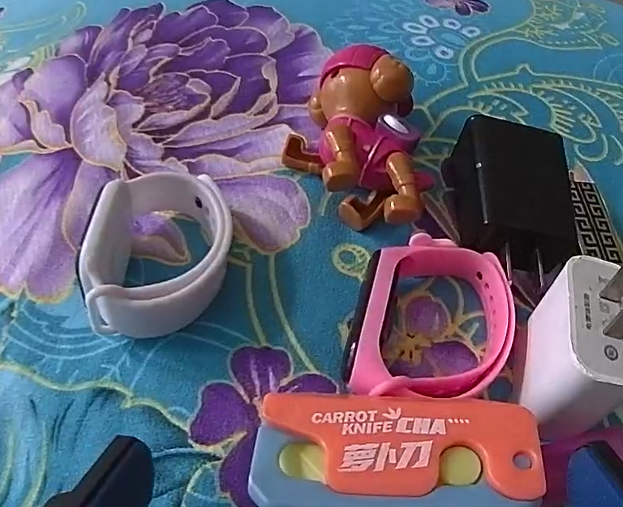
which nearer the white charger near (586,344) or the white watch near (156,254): The white charger
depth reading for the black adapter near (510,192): 6.4 inches
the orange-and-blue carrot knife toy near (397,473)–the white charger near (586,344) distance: 2.3 inches
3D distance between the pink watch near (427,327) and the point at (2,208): 7.2 inches
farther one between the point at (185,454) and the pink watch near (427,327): The pink watch near (427,327)
